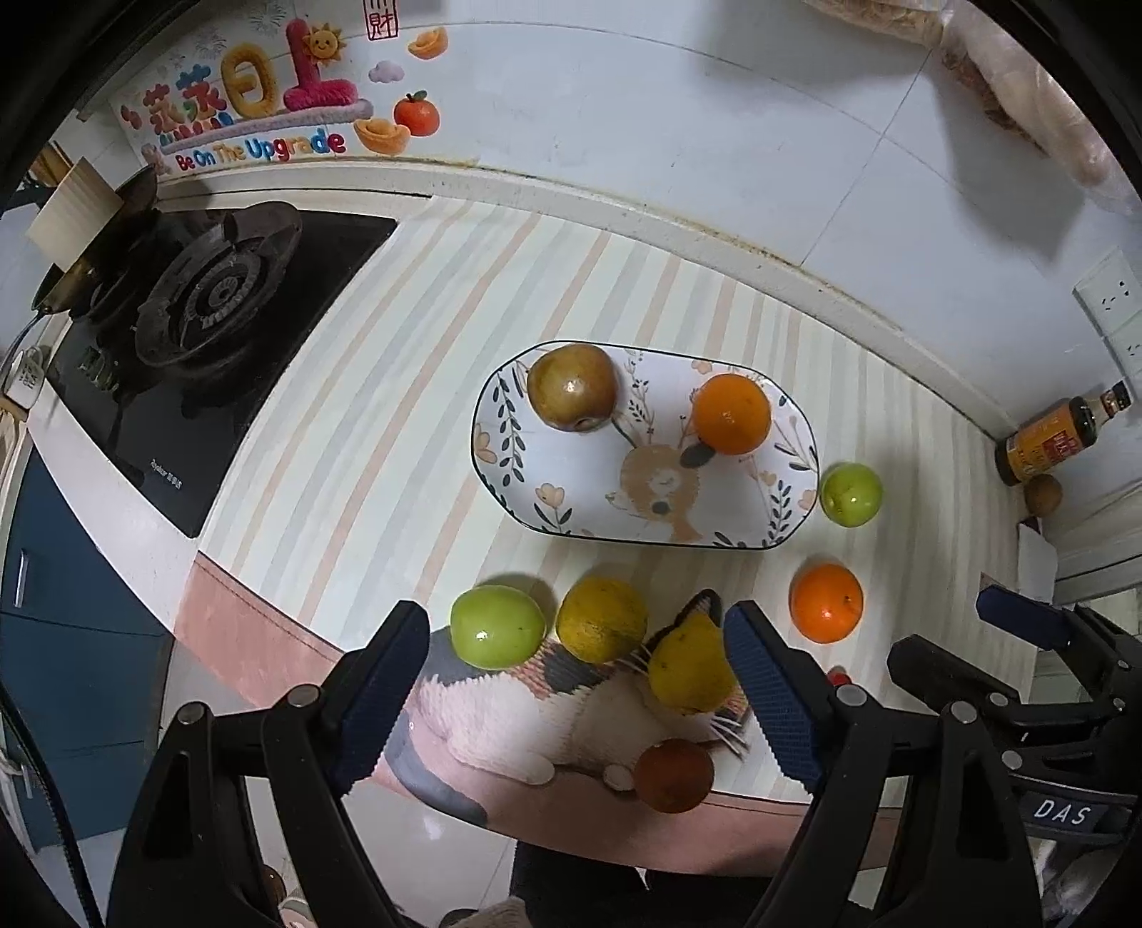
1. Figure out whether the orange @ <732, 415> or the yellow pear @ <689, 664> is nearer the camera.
the yellow pear
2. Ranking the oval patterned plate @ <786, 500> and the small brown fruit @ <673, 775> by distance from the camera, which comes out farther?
the oval patterned plate
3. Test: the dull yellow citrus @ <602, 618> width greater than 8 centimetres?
no
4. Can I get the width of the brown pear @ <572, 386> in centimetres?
6.3 centimetres
